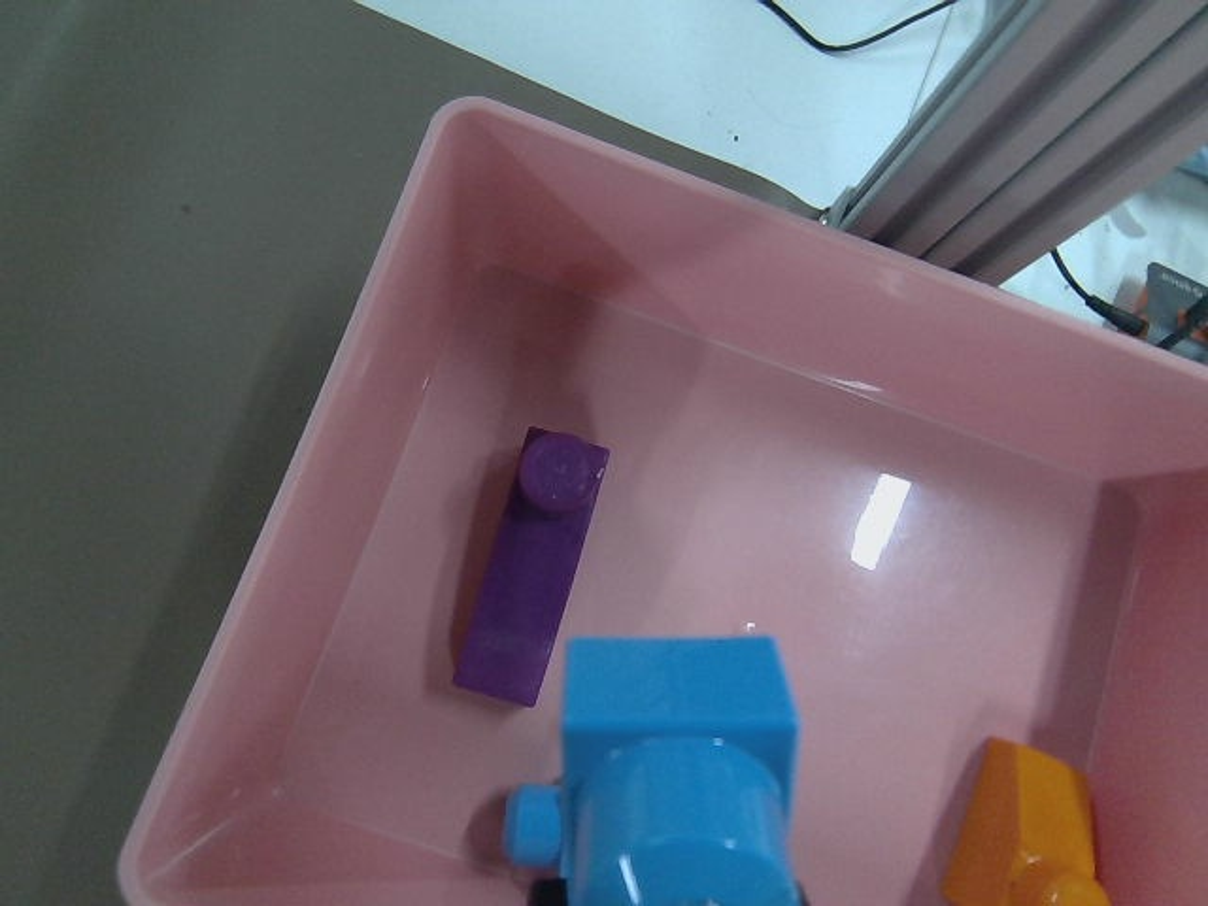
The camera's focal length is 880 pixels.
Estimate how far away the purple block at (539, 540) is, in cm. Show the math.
Real span ≈ 9.8 cm
Edges: (492, 696), (571, 436)
Span in the image = √((571 - 492)² + (696 - 436)²) = 272 px
Depth = focal length · real span / span in the image = 880 · 9.8 / 272 = 31.7 cm
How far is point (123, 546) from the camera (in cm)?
33.0
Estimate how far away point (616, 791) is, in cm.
11.6
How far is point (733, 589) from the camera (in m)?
0.350
